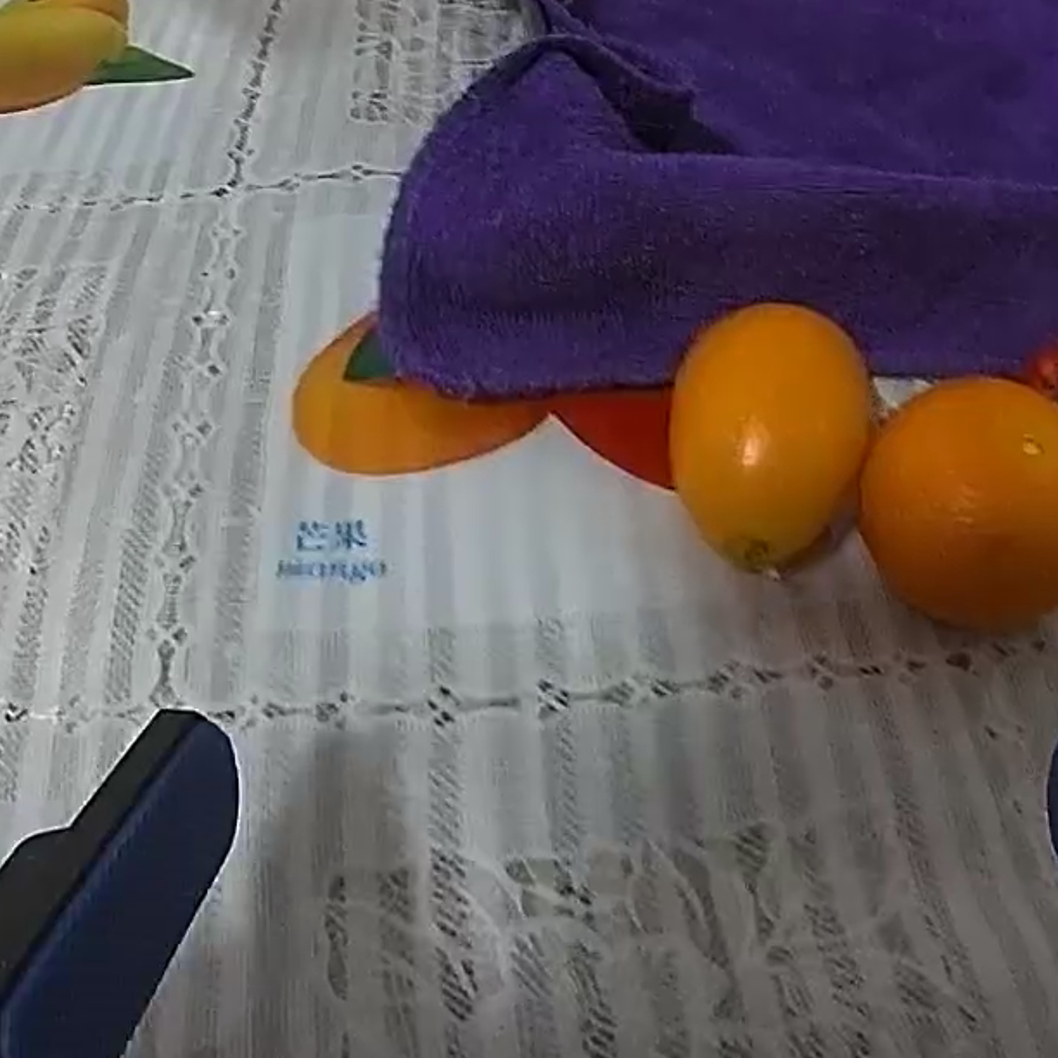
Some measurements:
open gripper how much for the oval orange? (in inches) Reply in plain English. Somewhere near 1.2in.
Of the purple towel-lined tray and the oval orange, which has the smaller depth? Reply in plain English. It's the oval orange.
